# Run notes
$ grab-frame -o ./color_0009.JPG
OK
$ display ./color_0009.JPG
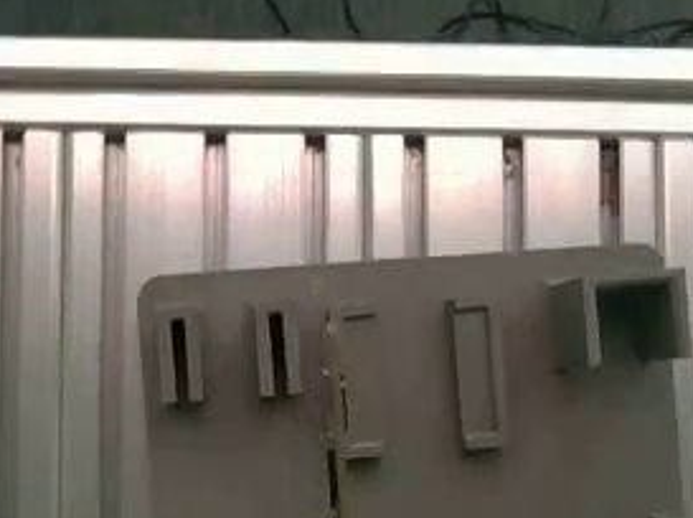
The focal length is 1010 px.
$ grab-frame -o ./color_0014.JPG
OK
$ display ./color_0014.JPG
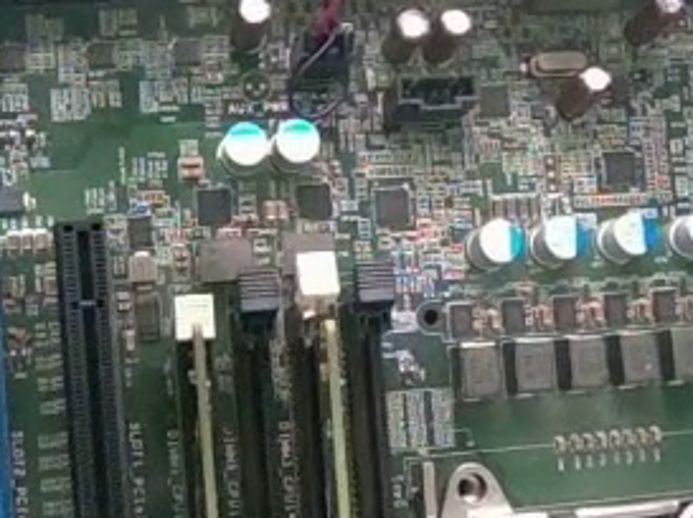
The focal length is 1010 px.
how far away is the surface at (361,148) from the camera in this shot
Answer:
194mm
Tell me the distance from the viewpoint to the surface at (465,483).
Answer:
188mm
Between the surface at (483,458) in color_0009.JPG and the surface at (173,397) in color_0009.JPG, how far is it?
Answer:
122mm
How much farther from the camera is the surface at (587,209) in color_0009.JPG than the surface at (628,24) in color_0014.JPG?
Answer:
208mm
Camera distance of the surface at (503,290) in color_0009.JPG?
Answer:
400mm
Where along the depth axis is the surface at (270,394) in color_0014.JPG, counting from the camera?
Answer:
180mm
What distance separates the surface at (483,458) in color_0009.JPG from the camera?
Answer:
390mm
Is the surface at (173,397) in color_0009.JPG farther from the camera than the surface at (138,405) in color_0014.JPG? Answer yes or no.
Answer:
Yes
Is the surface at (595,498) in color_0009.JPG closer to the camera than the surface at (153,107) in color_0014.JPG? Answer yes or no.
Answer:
No
